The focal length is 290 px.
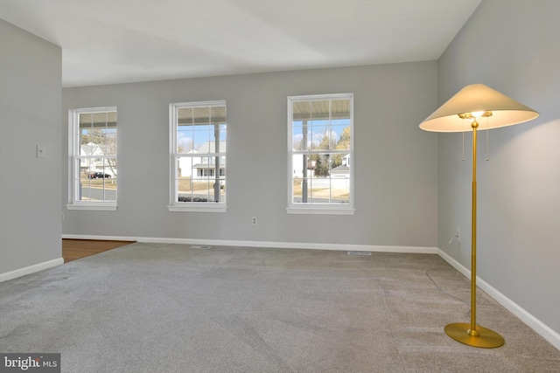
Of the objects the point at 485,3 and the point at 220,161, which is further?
the point at 220,161

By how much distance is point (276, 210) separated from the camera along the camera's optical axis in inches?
174

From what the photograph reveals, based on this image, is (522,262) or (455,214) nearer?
(522,262)

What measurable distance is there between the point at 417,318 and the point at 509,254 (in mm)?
904

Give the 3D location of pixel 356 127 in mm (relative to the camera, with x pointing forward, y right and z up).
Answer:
(4188, 1103, 845)

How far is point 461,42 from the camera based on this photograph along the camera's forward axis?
3.15 meters

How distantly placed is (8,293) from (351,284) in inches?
123

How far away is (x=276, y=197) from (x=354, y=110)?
172cm

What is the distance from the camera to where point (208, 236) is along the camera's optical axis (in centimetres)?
464

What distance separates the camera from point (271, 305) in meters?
2.35

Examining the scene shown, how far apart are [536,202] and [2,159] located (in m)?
4.63

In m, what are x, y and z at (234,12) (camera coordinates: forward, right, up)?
(2.86, -0.45, 1.72)

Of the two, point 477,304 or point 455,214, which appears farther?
point 455,214

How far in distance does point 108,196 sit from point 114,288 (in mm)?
2822

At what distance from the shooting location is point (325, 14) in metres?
2.89

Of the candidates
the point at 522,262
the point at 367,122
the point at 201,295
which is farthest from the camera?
the point at 367,122

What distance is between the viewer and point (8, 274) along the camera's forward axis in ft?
9.71

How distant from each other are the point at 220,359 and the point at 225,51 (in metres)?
3.41

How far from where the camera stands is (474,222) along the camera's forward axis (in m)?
1.90

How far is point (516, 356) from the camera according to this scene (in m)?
1.65

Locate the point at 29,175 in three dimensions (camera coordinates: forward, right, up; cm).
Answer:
(320, -276, 13)

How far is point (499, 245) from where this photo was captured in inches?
94.8

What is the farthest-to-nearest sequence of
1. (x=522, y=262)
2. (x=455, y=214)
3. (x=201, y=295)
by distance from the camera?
1. (x=455, y=214)
2. (x=201, y=295)
3. (x=522, y=262)
